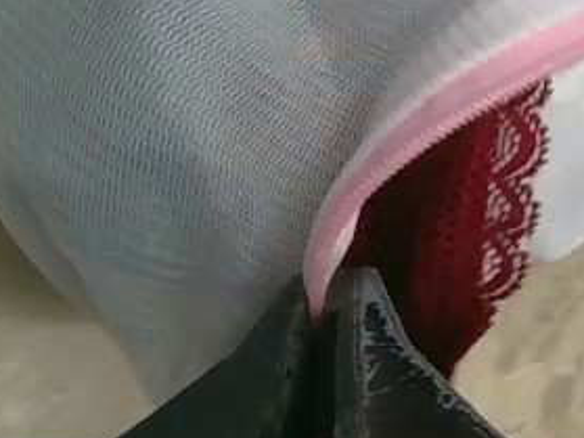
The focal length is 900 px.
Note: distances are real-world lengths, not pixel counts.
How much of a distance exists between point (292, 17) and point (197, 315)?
0.169 ft

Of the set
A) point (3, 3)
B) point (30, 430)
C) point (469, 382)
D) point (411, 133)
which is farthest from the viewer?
point (469, 382)

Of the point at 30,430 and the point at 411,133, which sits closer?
the point at 411,133

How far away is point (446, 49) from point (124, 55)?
0.05 m

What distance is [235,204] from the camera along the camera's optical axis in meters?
0.14

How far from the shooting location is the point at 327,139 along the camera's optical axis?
0.438 feet

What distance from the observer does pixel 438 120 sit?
0.396ft

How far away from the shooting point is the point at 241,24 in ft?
0.45

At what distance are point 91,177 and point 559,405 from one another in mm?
295

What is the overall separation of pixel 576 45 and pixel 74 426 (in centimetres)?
17.3

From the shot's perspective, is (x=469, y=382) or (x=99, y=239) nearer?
(x=99, y=239)

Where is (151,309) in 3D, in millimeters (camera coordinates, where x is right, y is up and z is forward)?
(-23, -15, 158)

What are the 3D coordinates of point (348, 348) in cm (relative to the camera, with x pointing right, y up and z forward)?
(0.7, -1.5, 10.9)

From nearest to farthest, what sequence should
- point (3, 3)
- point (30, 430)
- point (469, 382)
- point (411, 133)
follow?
1. point (411, 133)
2. point (3, 3)
3. point (30, 430)
4. point (469, 382)

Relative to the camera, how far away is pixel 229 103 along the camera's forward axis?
0.14 m

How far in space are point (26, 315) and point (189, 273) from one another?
0.314ft

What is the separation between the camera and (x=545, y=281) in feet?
1.21

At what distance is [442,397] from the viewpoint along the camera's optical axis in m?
0.09

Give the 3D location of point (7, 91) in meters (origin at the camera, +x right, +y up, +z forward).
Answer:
(-0.048, 0.022, 0.158)

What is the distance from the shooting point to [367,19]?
130mm

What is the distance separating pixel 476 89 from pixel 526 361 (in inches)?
10.63

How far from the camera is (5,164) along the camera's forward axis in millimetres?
166
